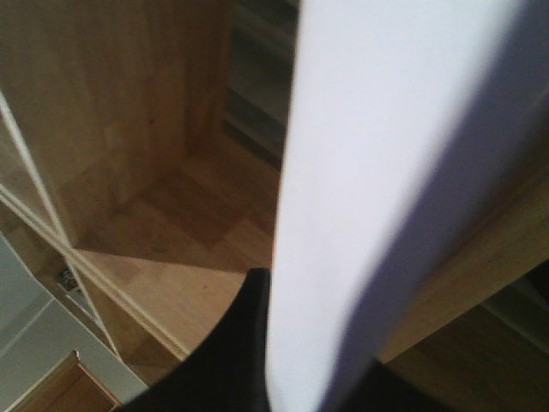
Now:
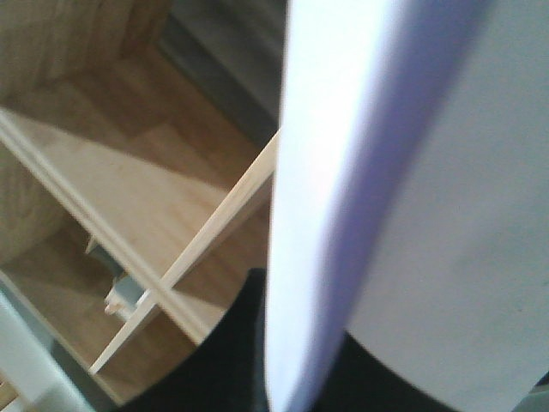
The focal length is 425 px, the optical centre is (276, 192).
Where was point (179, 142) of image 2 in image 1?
[263, 237]
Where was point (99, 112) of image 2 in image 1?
[175, 226]
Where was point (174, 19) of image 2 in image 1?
[234, 92]
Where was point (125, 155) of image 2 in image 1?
[209, 270]
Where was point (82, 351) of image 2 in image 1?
out of view
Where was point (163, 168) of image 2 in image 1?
hidden
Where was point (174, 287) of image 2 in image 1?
out of view
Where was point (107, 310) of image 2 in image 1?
hidden
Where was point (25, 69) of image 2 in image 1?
[94, 208]
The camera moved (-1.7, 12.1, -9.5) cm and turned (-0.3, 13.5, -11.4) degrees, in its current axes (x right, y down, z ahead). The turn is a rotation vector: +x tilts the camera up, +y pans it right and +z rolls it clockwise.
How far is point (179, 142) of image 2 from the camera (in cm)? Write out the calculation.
Match in image 1: (263, 237)
Lens distortion: small
Corrected for the turn = (263, 237) rotated by (0.3, -13.5, 11.4) degrees = (152, 223)
Disparity in y = 223 − 142 = 81 px
Pixels from centre = 223 − 192 = 31 px
Depth = (focal length × move down − pixels from centre × move ahead) ÷ disparity = (425 × 12.1 − 31 × (-9.5)) ÷ 81 = (5142.5 − (-294.5)) ÷ 81 = 5437 ÷ 81 = 67.1 cm
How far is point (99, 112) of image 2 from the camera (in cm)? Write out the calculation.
Match in image 1: (175, 226)
Lens distortion: small
Corrected for the turn = (175, 226) rotated by (0.3, -13.5, 11.4) degrees = (56, 194)
Disparity in y = 194 − 112 = 82 px
Pixels from centre = 194 − 192 = 2 px
Depth = (focal length × move down − pixels from centre × move ahead) ÷ disparity = (425 × 12.1 − 2 × (-9.5)) ÷ 82 = (5142.5 − (-19)) ÷ 82 = 5161.5 ÷ 82 = 62.9 cm
